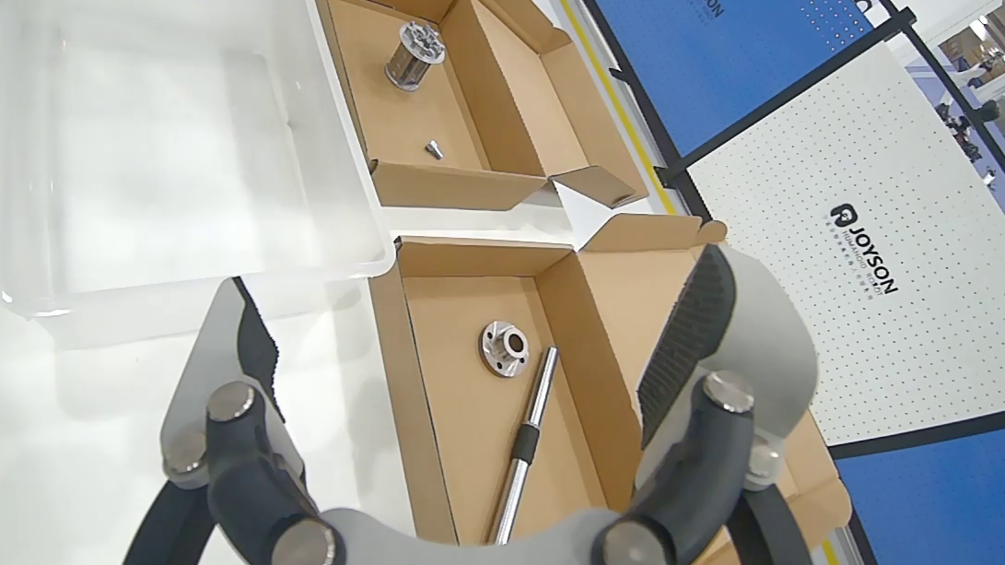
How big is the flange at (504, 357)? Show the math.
Real size ≈ 5.0 cm
Endpoints: (504, 322), (504, 377)
Size in pixels = 377 - 322 = 55 px
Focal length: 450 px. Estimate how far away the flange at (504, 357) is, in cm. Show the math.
Depth = focal length × real size / size in pixels = 450 × 5.0 / 55 = 40.9 cm
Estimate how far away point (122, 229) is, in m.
0.30
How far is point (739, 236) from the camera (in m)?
2.05
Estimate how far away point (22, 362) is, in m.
0.23
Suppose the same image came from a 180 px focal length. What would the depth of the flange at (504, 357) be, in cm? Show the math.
Depth = focal length × real size / size in pixels = 180 × 5.0 / 55 = 16.4 cm
